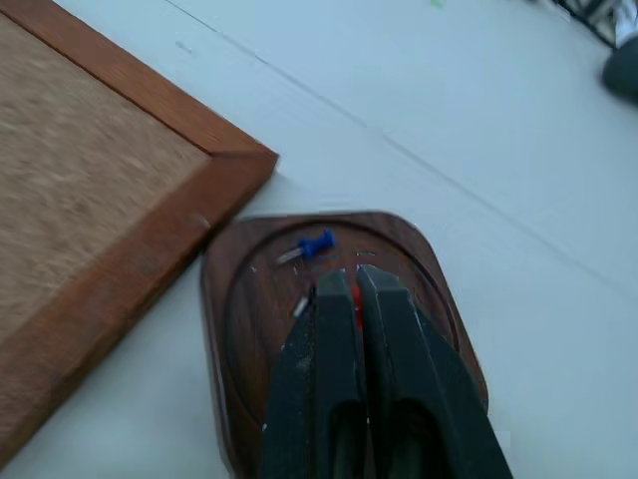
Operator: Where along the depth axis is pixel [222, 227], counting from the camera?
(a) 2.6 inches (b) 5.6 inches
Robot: b
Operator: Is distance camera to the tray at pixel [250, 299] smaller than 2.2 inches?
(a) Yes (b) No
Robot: b
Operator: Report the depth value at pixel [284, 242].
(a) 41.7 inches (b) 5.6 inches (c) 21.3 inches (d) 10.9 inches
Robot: b
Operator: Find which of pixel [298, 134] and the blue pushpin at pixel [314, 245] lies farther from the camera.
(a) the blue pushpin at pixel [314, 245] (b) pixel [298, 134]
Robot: b
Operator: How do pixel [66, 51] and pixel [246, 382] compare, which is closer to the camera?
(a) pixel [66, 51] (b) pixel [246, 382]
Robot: b
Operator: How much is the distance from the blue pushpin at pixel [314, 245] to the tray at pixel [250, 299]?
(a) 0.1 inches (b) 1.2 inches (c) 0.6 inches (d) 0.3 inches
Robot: b
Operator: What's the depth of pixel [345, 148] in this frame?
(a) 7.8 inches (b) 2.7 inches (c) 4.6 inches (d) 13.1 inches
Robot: a
